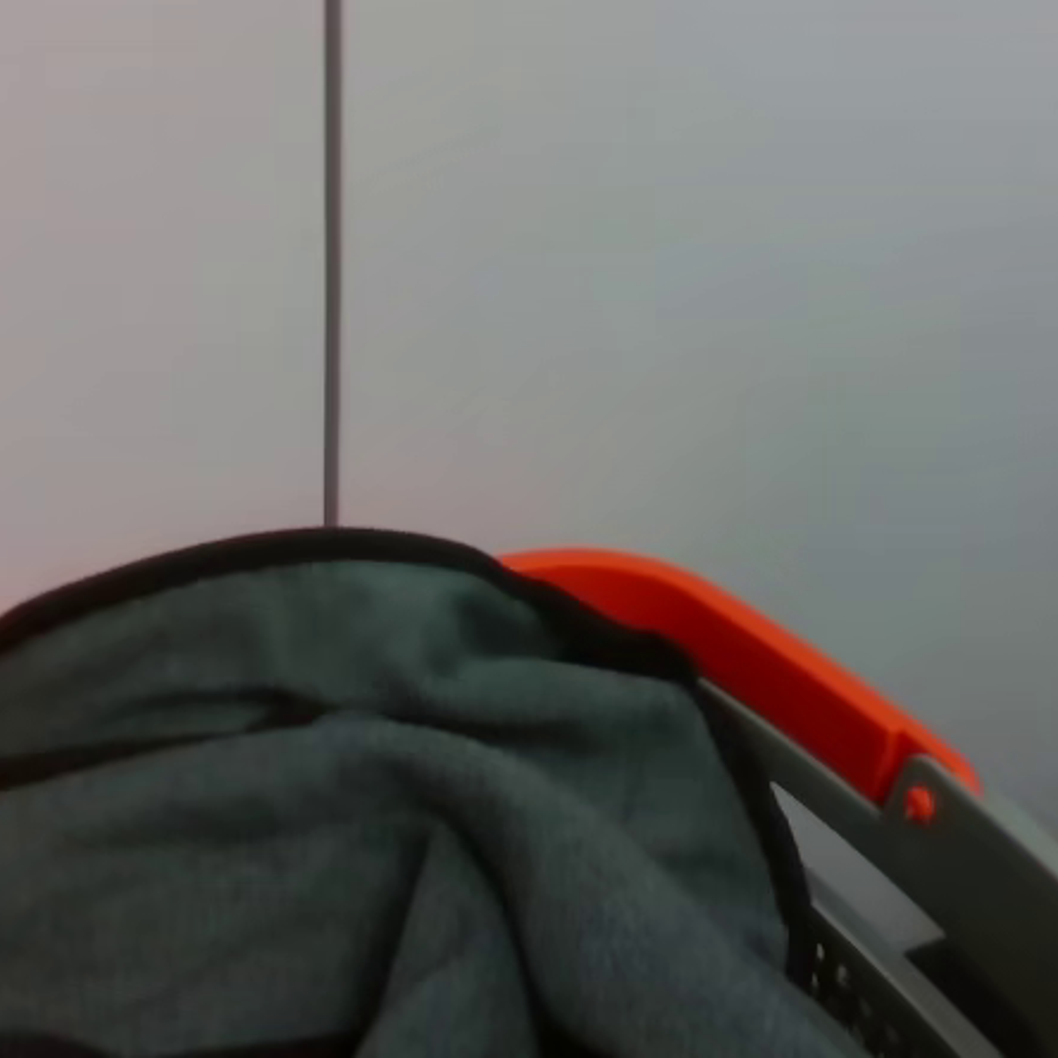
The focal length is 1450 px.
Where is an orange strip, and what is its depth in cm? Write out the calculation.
Location: (725, 639)
Edge pixels: (729, 692), (774, 622)
Size in the image = √((774 - 729)² + (692 - 622)²) = 83 px
Physical size ≈ 2.4 cm
Depth = focal length × physical size / size in the image = 1450 × 2.4 / 83 = 41.9 cm
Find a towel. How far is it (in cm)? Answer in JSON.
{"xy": [296, 842], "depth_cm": 31.3}
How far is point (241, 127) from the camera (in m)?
0.336
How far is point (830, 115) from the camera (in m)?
0.416
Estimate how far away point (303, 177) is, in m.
0.347
